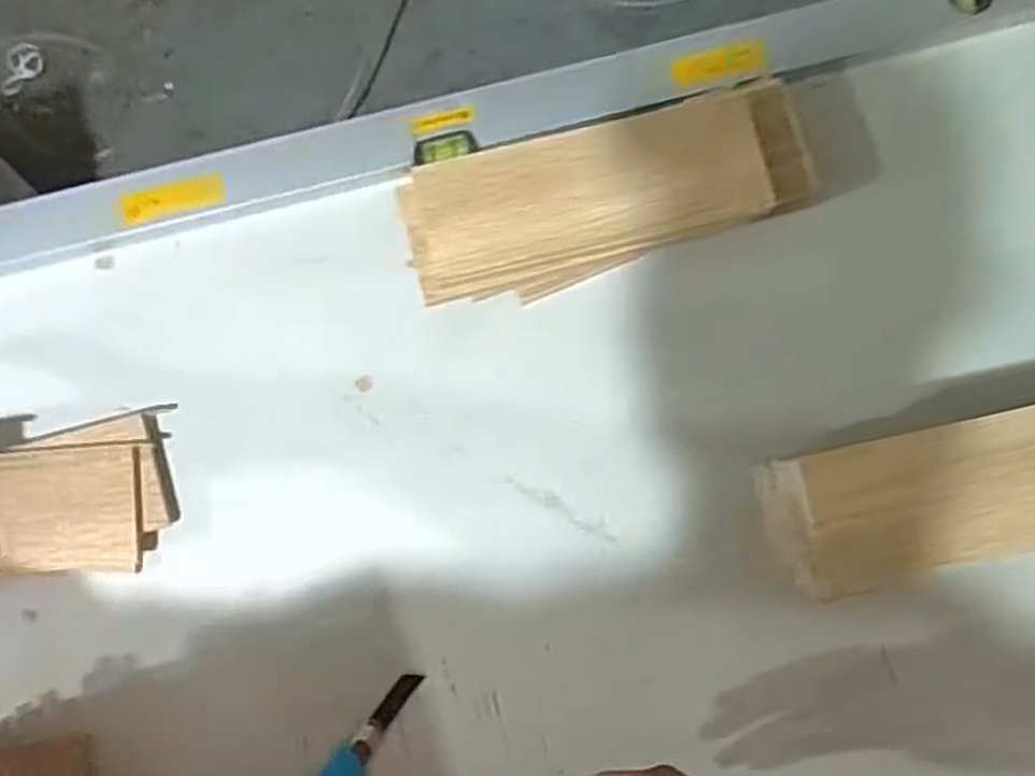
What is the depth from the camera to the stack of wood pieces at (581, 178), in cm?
62.4
